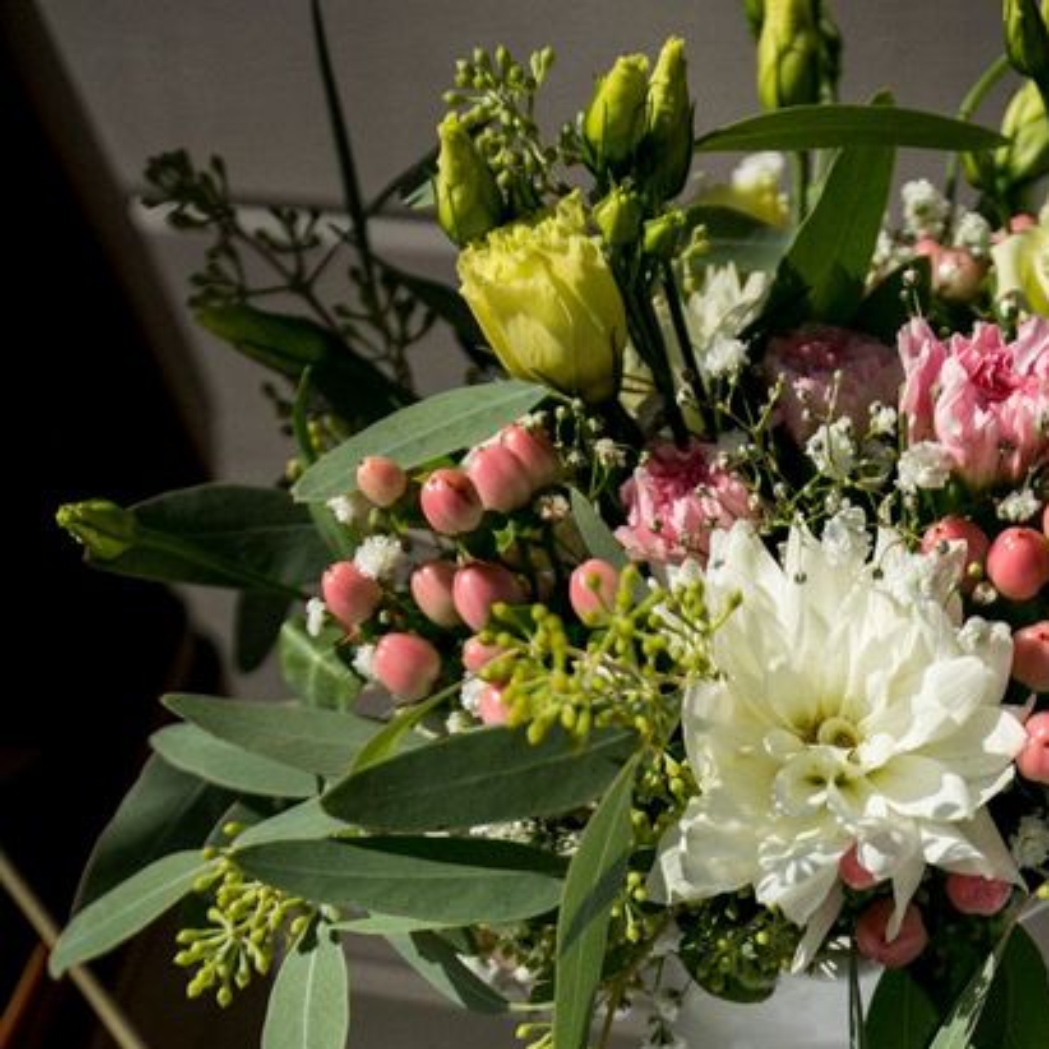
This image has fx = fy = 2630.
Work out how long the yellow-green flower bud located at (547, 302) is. 0.036 metres
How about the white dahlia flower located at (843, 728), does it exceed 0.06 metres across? yes
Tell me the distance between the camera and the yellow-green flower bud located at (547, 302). 0.478 metres
